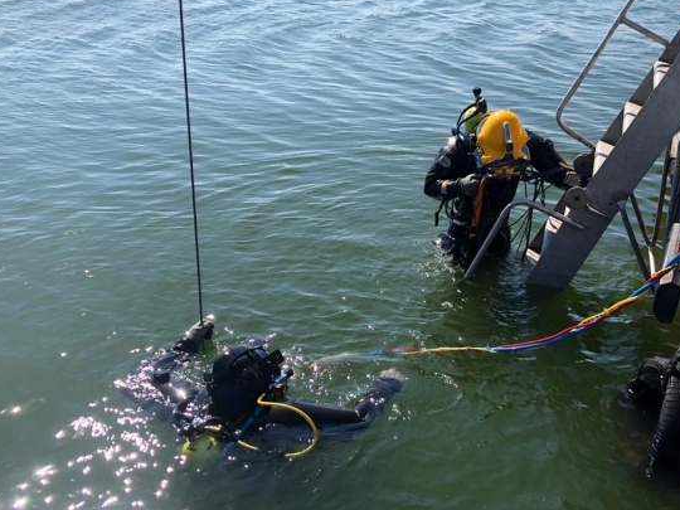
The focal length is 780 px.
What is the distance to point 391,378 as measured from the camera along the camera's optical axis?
577 cm

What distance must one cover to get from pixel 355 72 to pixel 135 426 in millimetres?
11203

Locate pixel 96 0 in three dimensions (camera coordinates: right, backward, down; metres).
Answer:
(-6.41, -21.10, -6.69)

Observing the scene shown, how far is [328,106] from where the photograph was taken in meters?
13.2

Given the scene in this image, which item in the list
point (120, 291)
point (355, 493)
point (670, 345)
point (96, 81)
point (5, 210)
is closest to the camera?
point (355, 493)

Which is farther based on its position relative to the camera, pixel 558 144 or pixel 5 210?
pixel 558 144

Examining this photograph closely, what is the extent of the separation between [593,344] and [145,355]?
3.62m

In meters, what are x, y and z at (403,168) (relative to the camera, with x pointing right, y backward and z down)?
(0.84, -10.30, -1.15)

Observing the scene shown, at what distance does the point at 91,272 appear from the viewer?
25.3 feet

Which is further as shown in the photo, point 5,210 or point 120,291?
point 5,210

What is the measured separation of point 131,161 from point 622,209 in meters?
6.96

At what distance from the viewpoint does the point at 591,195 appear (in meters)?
6.13

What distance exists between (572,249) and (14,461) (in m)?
4.51

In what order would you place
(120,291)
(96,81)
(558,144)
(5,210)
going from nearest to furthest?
1. (120,291)
2. (5,210)
3. (558,144)
4. (96,81)

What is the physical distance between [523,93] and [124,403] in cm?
1037

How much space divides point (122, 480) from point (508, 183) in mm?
3950

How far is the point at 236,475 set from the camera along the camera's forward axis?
15.9 feet

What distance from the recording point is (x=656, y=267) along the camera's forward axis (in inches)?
291

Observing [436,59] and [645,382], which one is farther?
[436,59]

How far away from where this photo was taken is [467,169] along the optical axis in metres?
6.96

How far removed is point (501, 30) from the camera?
19407 millimetres

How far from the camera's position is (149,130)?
12006 millimetres

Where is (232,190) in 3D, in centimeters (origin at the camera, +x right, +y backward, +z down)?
(-133, -973, -79)
